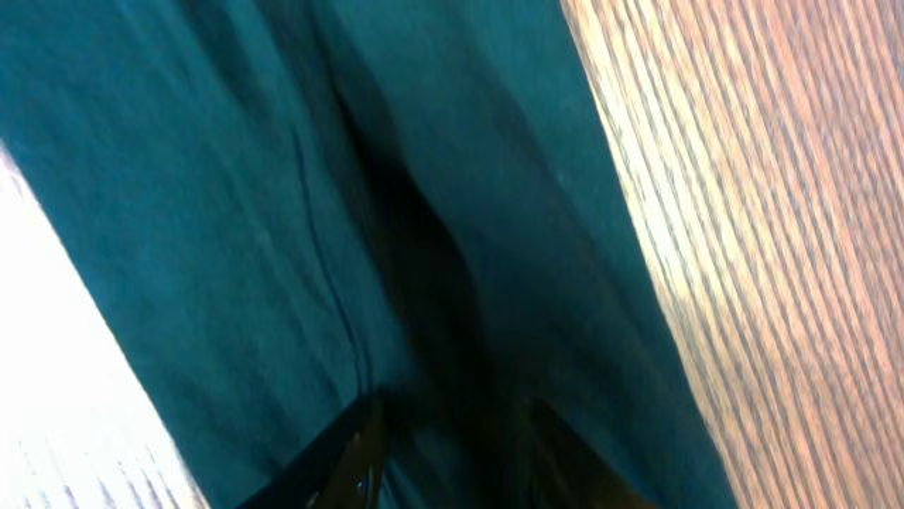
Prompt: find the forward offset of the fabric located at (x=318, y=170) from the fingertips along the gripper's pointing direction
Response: Roughly 3.7 centimeters

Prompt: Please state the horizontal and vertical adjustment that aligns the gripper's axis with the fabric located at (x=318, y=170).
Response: Left by 3.1 centimeters, then up by 4.3 centimeters

